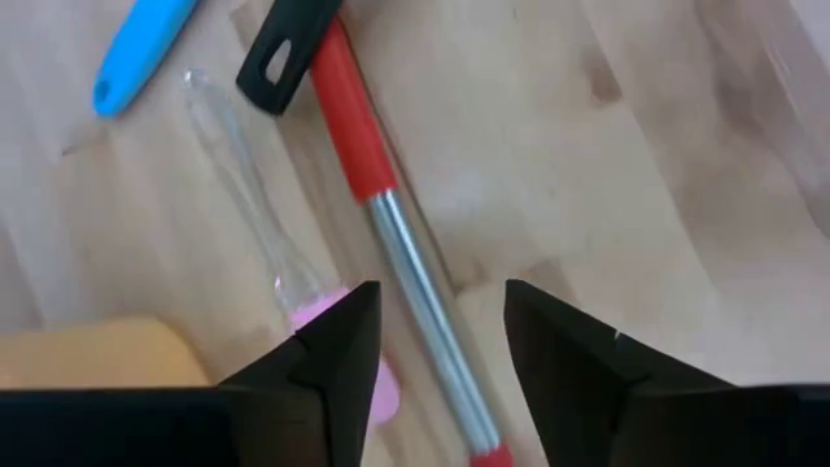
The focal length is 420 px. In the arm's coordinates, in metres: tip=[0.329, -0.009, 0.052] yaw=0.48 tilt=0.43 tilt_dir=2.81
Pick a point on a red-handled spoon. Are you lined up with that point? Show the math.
Red-handled spoon: pixel (391, 221)
Going straight down, the gripper lands at: (487, 273)
Offset right in the image ~ -0.037 m
Offset up in the image ~ 0.020 m
Image right, in the arm's axes = (cos(yaw), sin(yaw)) = (cos(0.48), sin(0.48)) = (0.887, 0.462)
Image up, in the arm's axes = (-sin(yaw), cos(yaw)) = (-0.462, 0.887)
Move = offset right * image right + offset up * image up = -0.037 * (0.887, 0.462) + 0.020 * (-0.462, 0.887) = (-0.042, 0.001) m
Target = tip + move = (0.329, -0.009) + (-0.042, 0.001) = (0.287, -0.008) m
Distance to move = sqrt((-0.042)**2 + 0.001**2) = 0.042 m
Lined up (within 0.02 m)? 0.042 >= 0.02, so no
